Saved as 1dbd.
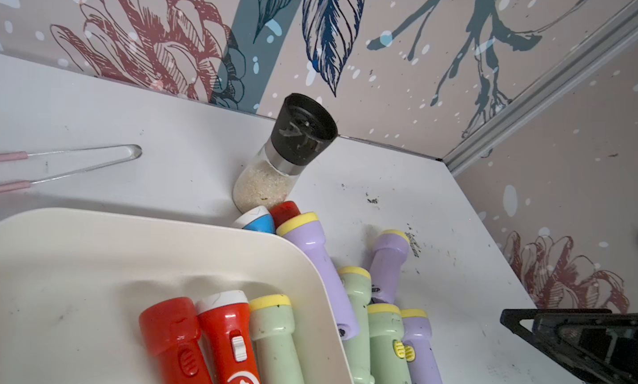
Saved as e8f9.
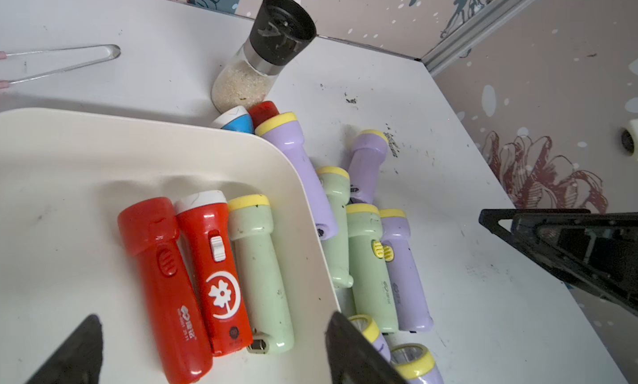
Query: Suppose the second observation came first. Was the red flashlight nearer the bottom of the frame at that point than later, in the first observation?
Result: no
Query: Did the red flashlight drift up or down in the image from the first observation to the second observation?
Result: up
